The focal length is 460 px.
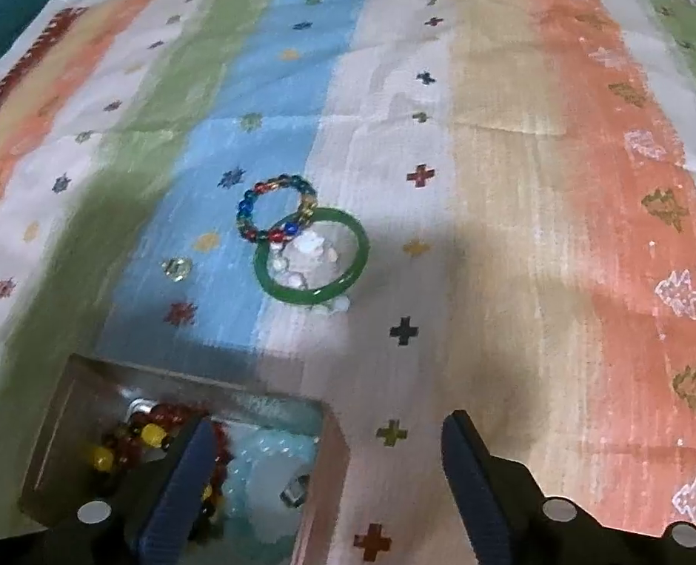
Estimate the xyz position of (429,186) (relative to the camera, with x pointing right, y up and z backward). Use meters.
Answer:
(0.055, 0.066, -0.302)

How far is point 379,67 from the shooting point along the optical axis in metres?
0.375

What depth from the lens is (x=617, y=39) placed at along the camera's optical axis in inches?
15.42

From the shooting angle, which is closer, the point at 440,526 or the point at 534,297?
the point at 440,526

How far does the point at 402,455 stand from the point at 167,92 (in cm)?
40.5

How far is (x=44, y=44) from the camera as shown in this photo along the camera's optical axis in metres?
0.582

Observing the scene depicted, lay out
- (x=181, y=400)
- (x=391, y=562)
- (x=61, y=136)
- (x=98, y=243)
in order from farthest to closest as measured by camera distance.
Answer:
1. (x=61, y=136)
2. (x=98, y=243)
3. (x=181, y=400)
4. (x=391, y=562)

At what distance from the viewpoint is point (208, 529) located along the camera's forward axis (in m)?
0.208

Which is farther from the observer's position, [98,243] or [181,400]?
[98,243]

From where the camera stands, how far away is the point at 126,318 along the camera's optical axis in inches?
11.09

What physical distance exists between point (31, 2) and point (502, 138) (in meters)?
0.889

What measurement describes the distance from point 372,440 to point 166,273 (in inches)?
7.04

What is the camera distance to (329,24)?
0.436 m

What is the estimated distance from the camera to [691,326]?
23.3 centimetres

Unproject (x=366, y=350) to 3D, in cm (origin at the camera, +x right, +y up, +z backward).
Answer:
(1.0, -3.8, -25.1)

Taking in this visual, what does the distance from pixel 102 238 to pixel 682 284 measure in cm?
42.7

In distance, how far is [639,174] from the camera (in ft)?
0.960
